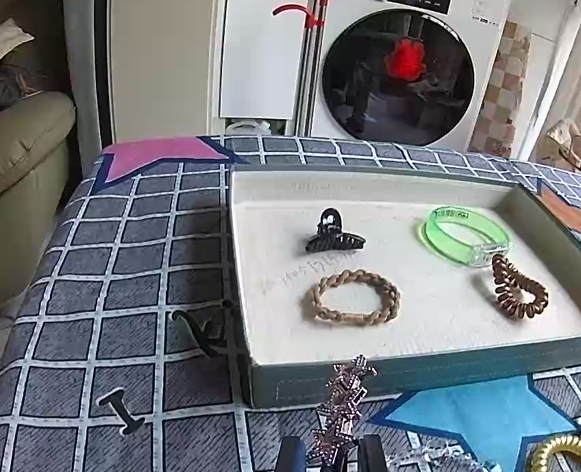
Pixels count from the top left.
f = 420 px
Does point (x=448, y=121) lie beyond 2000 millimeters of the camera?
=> No
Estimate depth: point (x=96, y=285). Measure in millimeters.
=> That's 279 millimeters.
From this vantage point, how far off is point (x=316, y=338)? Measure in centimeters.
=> Looks like 24.3 centimeters.
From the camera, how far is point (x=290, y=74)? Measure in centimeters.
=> Around 131.0 centimeters.
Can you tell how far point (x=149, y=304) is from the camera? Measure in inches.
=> 10.3 inches.
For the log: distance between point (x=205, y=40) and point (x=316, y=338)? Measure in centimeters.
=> Close to 91.4 centimeters.
